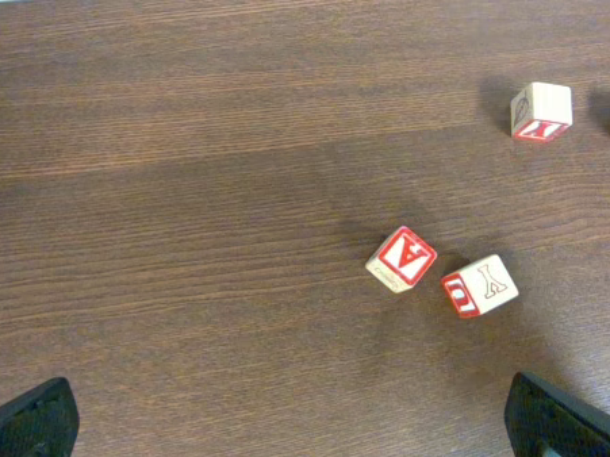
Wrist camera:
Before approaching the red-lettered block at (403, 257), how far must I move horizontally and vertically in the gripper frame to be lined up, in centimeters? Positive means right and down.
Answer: [7.0, 5.9]
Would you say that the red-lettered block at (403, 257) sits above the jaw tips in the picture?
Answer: yes
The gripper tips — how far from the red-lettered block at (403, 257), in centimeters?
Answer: 20.0
